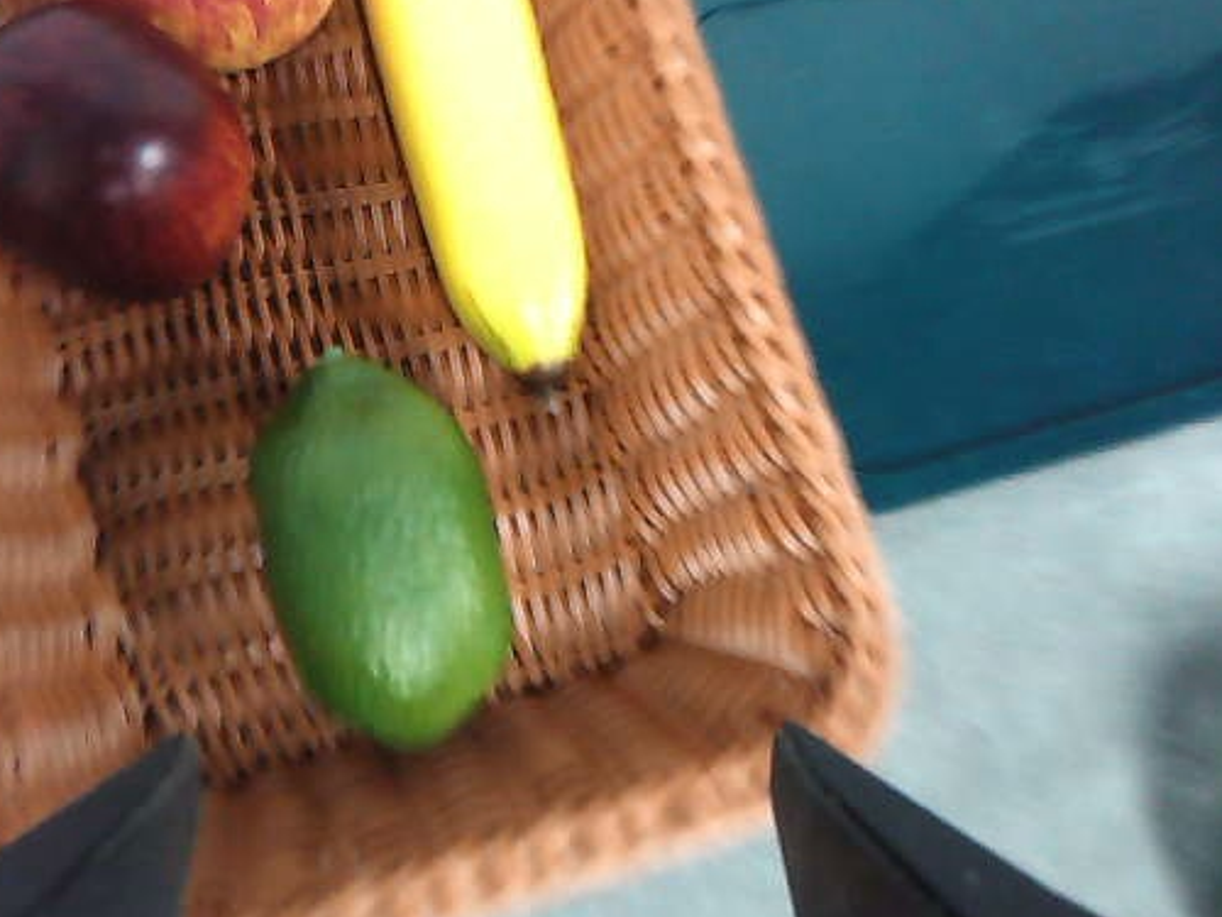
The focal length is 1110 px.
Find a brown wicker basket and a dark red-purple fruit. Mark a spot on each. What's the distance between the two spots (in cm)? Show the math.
Brown wicker basket: pixel (45, 438), depth ≈ 26.2 cm
Dark red-purple fruit: pixel (98, 152), depth ≈ 22.5 cm
Difference across the image ≈ 6.2 cm
Depth difference = 26.2 - 22.5 = 3.7 cm
Total distance = √(difference across the image² + depth difference²) = √(6.2² + 3.7²) = 7.2 cm
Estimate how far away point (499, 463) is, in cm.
28.7
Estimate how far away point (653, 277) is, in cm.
26.8
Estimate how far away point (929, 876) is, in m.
0.088
